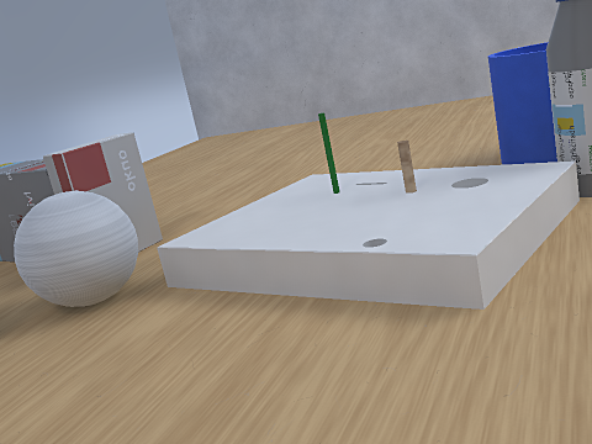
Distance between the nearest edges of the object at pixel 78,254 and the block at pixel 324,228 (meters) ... 0.012
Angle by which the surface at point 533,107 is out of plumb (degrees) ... 0
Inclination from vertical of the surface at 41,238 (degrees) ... 28
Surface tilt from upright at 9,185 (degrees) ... 0
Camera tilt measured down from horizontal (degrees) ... 14
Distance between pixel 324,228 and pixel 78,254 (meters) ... 0.132
